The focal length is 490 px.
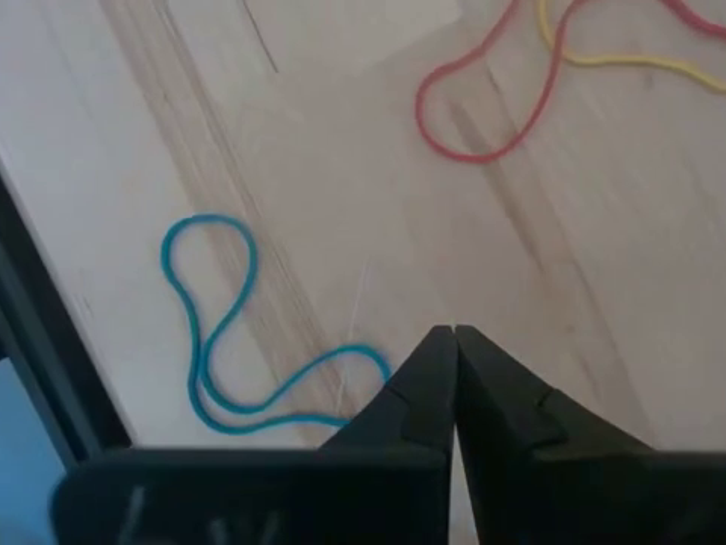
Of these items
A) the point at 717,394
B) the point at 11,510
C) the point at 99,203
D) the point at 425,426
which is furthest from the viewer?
the point at 11,510

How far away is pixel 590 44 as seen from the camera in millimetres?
154

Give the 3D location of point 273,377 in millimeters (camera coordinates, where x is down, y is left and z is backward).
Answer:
(39, 33, -189)

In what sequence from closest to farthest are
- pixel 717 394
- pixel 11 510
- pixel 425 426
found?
1. pixel 425 426
2. pixel 717 394
3. pixel 11 510

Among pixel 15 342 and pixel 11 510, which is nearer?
pixel 15 342

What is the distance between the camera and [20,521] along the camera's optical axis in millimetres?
697

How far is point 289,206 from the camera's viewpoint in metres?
0.181

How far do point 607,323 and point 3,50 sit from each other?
0.806ft

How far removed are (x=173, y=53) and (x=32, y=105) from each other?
0.061 meters

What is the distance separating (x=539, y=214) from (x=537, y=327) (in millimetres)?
39

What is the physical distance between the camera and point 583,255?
0.161 m

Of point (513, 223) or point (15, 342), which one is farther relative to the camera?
point (15, 342)

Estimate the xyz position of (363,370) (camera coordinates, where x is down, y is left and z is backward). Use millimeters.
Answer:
(36, -1, -181)

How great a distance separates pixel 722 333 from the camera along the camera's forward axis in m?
0.153

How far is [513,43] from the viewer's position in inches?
6.27

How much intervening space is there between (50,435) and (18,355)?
35 mm

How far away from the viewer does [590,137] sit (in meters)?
0.157

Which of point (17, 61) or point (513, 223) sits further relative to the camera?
point (17, 61)

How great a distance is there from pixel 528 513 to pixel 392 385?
0.98 inches

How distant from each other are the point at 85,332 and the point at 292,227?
9.6cm

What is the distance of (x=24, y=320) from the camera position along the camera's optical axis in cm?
20.6

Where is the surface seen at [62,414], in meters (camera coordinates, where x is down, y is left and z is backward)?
(0.056, 0.119, -0.207)

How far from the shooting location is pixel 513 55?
6.29 inches
